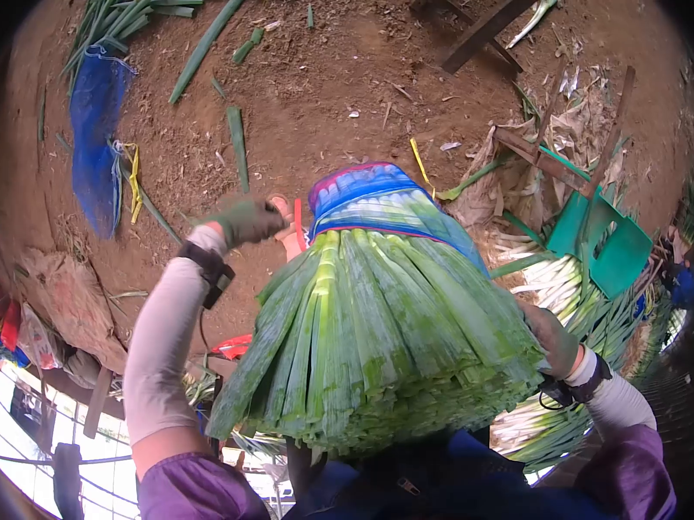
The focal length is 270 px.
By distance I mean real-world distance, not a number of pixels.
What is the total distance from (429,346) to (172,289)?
0.270 meters

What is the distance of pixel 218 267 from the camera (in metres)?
0.311

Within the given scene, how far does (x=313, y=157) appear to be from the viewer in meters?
0.673

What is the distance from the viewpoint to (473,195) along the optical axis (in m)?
0.817

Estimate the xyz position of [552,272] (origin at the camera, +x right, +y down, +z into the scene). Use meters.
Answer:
(0.751, 0.041, 0.766)

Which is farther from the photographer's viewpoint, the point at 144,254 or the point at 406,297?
the point at 144,254

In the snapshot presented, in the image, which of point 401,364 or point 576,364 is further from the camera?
point 576,364

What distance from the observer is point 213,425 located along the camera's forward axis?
150 mm

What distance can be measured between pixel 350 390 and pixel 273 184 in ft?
2.066

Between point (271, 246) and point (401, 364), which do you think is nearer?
point (401, 364)

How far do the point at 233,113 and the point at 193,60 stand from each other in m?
0.192

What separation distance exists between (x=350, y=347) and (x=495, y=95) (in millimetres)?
808

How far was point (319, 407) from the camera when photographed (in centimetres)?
21.0

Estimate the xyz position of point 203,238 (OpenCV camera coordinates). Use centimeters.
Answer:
(-17.5, -2.7, 29.2)

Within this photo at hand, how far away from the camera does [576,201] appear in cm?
58.2

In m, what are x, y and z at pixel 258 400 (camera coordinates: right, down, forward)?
(-0.090, 0.141, 0.232)

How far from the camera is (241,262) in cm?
87.4

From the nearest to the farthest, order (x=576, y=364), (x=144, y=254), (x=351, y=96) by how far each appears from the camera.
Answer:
(x=576, y=364), (x=351, y=96), (x=144, y=254)

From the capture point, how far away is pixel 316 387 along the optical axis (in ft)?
0.748

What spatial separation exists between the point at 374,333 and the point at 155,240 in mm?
927

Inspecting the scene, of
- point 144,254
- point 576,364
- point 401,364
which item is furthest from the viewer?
point 144,254

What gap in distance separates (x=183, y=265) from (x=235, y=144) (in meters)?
0.474

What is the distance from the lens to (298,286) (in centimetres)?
34.4
